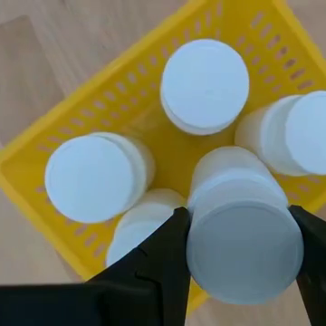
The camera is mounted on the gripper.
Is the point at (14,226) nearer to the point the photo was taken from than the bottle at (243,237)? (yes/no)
no
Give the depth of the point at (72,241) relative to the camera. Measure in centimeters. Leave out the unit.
14.2
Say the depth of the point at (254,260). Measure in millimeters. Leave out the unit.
85
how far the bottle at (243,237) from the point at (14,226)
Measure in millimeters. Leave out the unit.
166
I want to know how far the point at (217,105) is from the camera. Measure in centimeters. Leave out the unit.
11.4
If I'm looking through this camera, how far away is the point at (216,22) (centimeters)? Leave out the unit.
14.9
